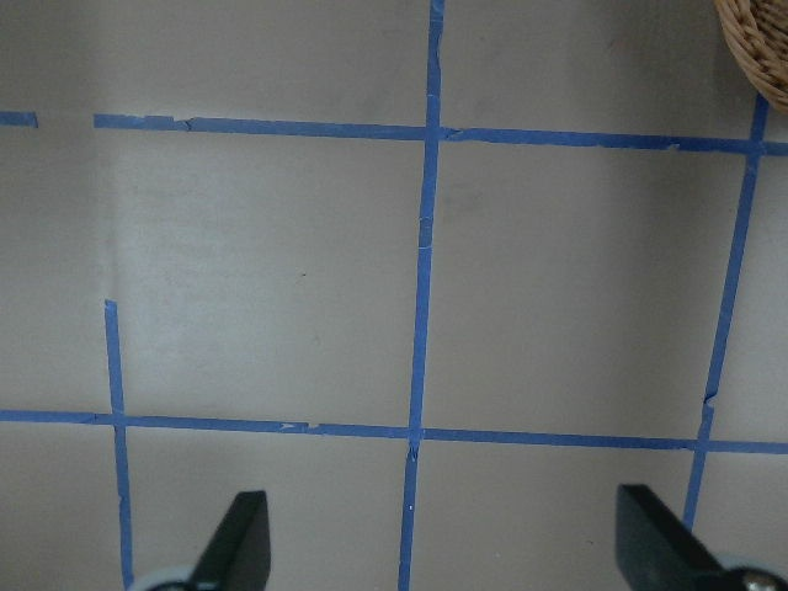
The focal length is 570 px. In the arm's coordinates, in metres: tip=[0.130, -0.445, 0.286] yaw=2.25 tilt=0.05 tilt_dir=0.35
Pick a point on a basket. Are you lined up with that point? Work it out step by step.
Basket: pixel (754, 24)
Spot straight below the gripper: (418, 310)
Offset right in the image ≈ 0.197 m
Offset up in the image ≈ 0.182 m
Image right, in the arm's axes = (cos(yaw), sin(yaw)) = (cos(2.25), sin(2.25)) = (-0.628, 0.778)
Image up, in the arm's axes = (-sin(yaw), cos(yaw)) = (-0.778, -0.628)
Move = offset right × image right + offset up × image up = 0.197 × (-0.628, 0.778) + 0.182 × (-0.778, -0.628) = (-0.265, 0.039) m
Target = tip + move = (0.130, -0.445) + (-0.265, 0.039) = (-0.135, -0.406) m
Distance to move = √((-0.265)² + 0.039²) = 0.268 m
Lined up (within 0.02 m)? 0.268 ≥ 0.02, so no
